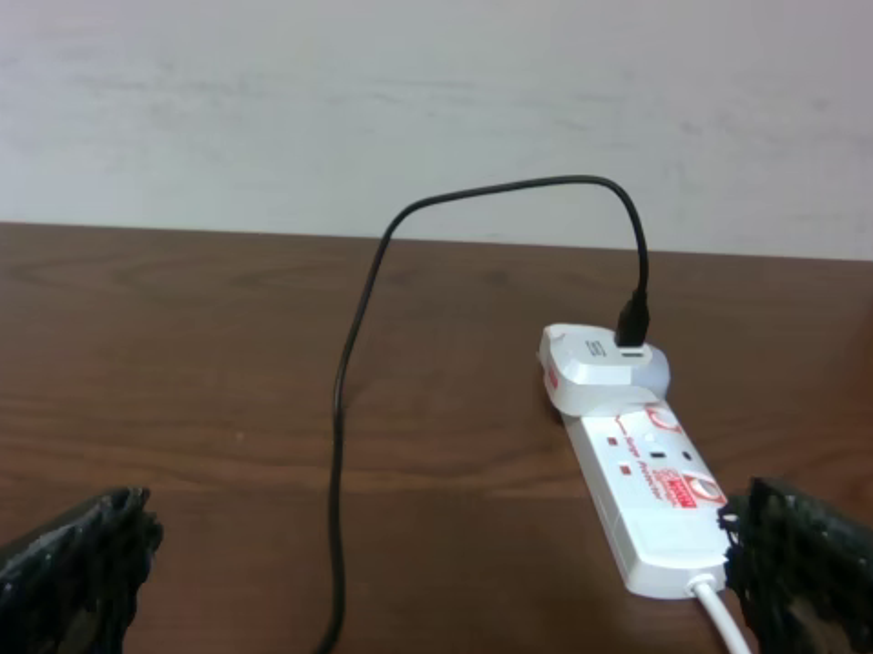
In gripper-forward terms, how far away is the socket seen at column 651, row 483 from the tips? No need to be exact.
7 inches

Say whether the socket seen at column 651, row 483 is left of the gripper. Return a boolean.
false

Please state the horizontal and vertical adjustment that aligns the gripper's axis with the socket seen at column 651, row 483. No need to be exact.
4 inches to the right, 5 inches down

